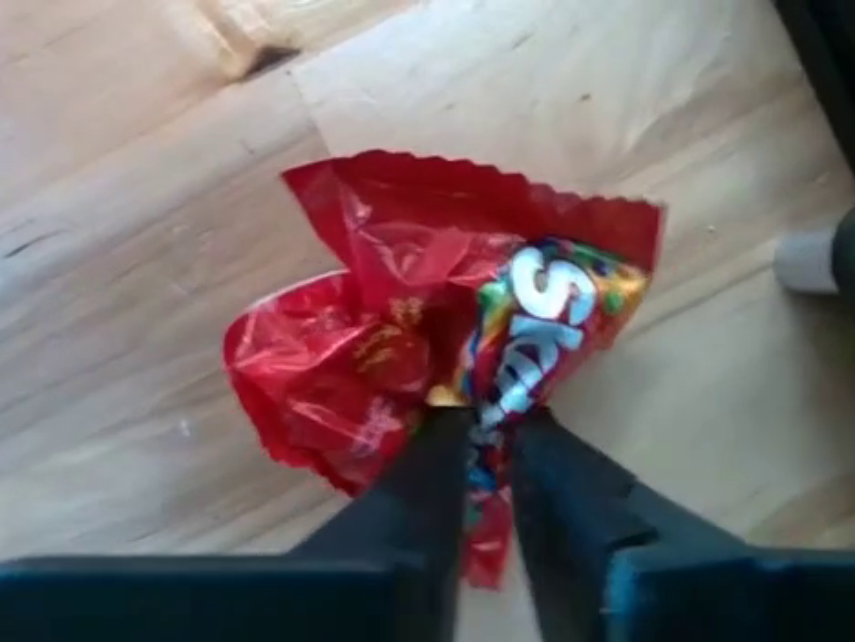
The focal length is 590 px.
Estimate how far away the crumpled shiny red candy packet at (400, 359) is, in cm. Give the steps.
True size ≈ 5.8 cm
Edges: (336, 486), (496, 170)
Size in the image = √((496 − 336)² + (486 − 170)²) = 354 px
Depth = focal length × true size / size in the image = 590 × 5.8 / 354 = 9.7 cm
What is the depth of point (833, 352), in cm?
11.4
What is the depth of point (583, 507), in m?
0.068
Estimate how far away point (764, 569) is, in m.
0.036
